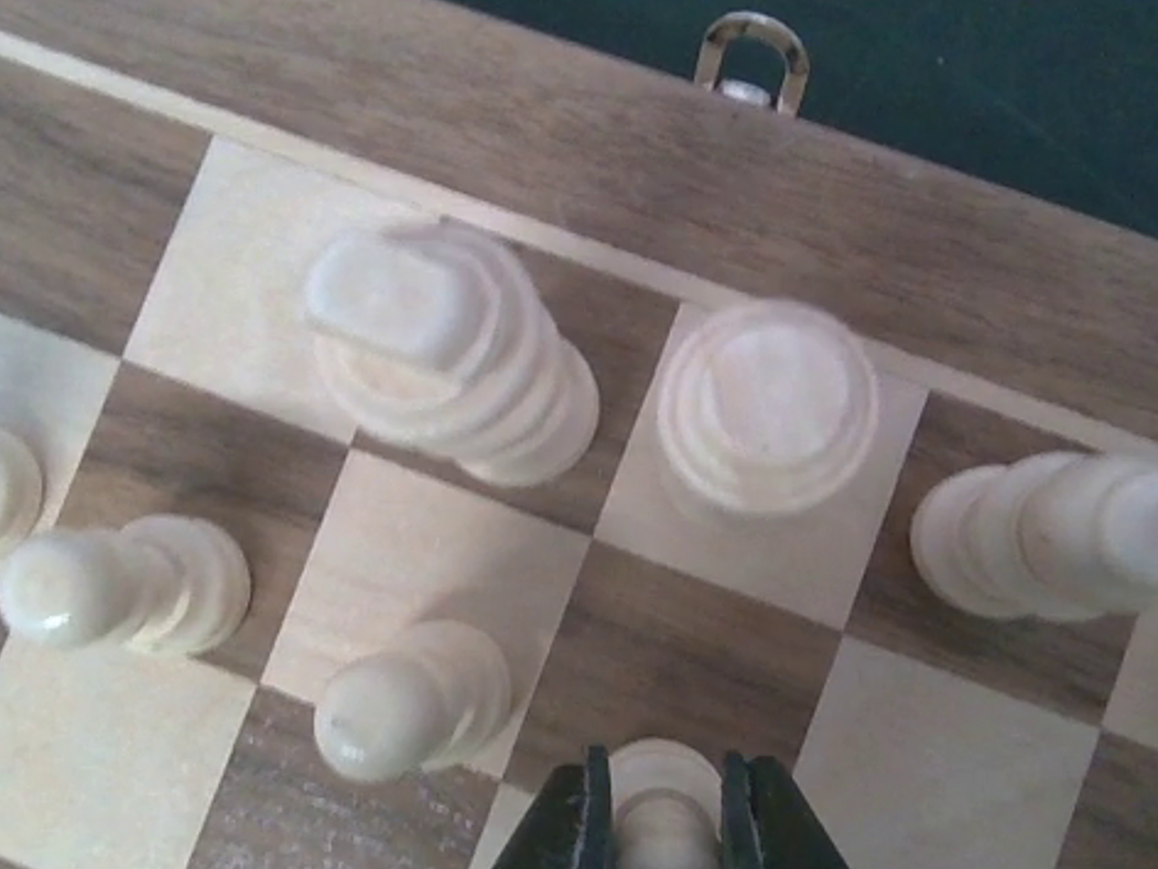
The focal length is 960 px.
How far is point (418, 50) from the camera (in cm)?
11.7
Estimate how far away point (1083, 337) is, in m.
0.11
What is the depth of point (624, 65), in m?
0.12
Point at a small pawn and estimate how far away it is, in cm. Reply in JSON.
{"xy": [160, 587], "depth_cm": 9.7}
